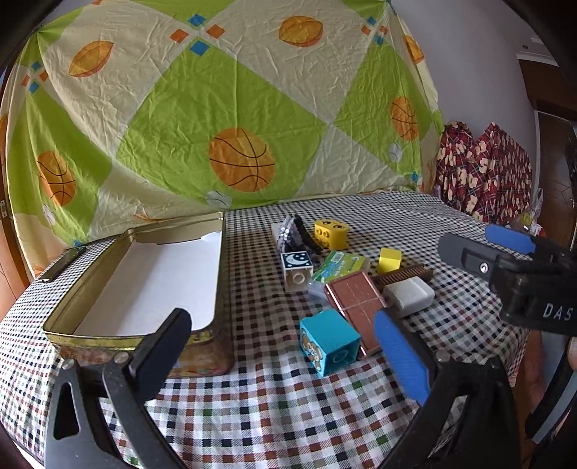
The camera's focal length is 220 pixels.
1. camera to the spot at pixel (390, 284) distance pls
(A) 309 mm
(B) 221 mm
(B)
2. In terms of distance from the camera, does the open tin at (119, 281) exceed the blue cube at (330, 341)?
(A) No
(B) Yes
(B)
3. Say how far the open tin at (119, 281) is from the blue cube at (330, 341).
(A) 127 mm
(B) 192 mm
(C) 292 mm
(C)
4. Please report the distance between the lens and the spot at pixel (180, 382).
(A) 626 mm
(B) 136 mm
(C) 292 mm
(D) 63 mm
(B)
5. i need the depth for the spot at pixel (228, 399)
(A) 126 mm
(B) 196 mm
(A)
